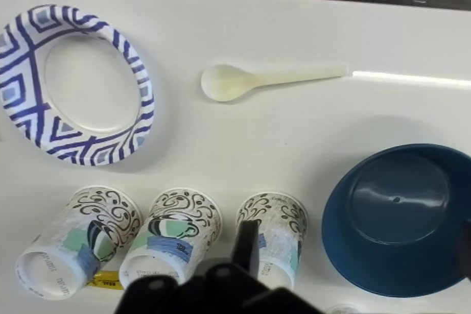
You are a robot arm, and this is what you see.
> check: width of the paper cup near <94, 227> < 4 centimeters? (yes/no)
No.
